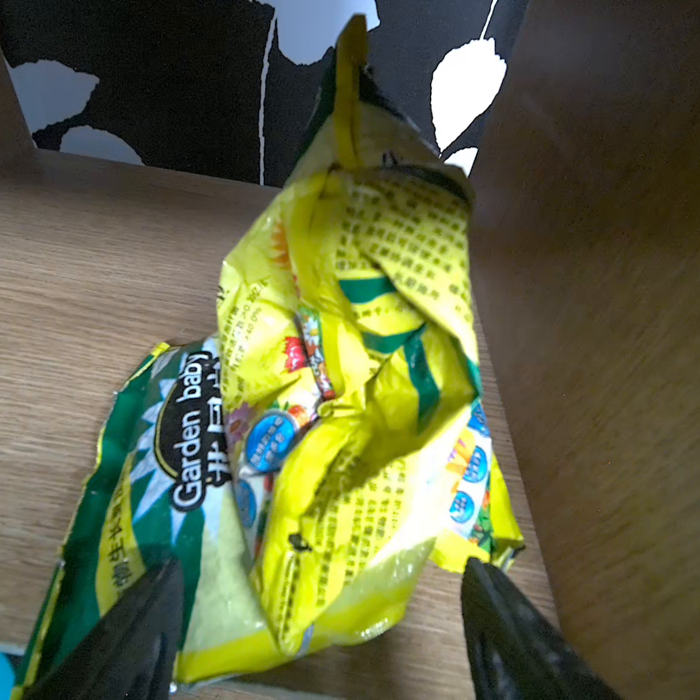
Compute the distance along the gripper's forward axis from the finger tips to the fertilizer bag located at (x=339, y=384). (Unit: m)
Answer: 0.011m.
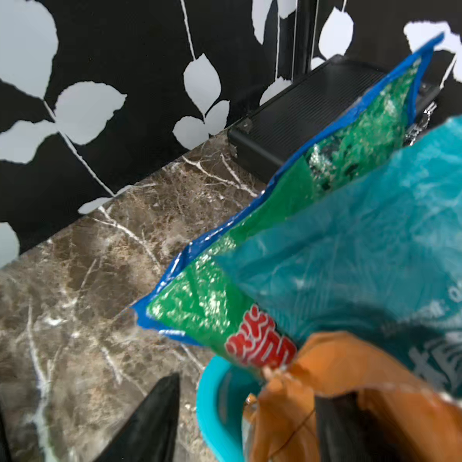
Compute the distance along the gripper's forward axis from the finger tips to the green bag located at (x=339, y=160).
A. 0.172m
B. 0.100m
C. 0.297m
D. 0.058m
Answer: D
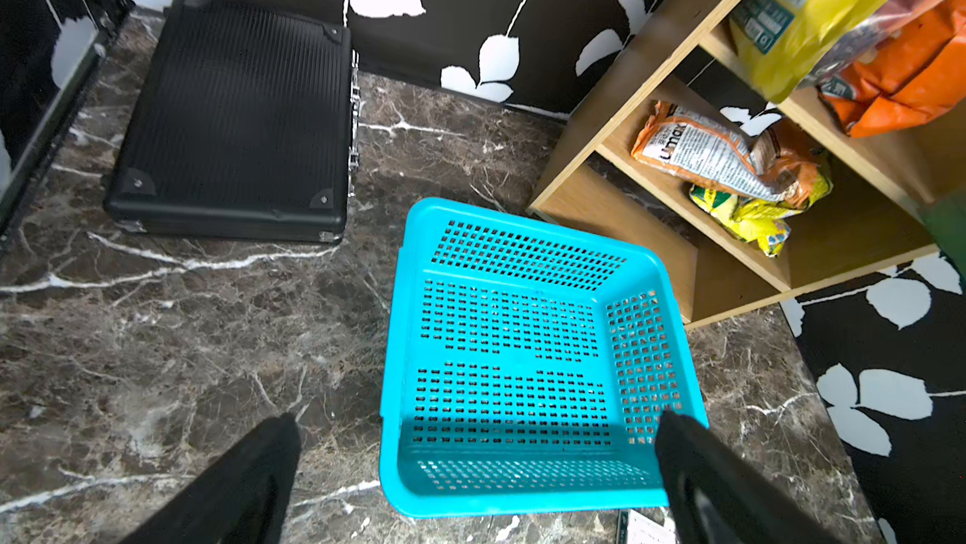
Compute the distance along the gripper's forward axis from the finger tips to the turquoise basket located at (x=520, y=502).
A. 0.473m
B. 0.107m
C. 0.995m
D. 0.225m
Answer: B
